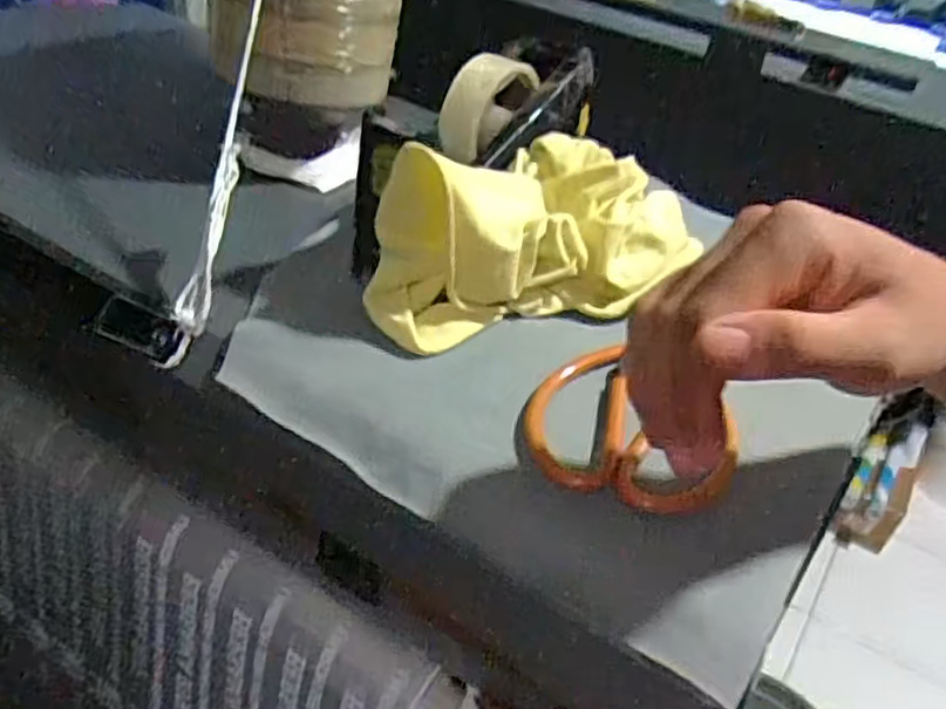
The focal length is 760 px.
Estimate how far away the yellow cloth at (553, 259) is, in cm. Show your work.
Edges: (363, 307), (701, 241)
Physical size ≈ 20.4 cm
Size in the image = √((701 - 363)² + (307 - 241)²) = 344 px
Depth = focal length · physical size / size in the image = 760 · 20.4 / 344 = 45.1 cm
